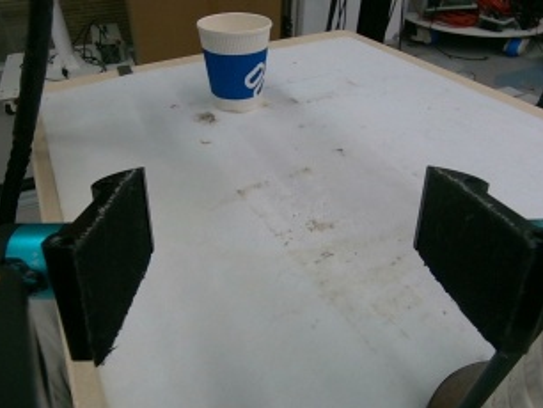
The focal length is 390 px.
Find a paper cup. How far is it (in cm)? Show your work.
Location: (233, 64)
Edge pixels: (206, 62), (265, 62)
Size in pixels = 265 − 206 = 59 px
Physical size ≈ 6.4 cm
Distance = focal length × physical size / size in pixels = 390 × 6.4 / 59 = 42.3 cm
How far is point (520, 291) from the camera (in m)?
0.071
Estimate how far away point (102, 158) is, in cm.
37.7
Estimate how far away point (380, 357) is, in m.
0.217
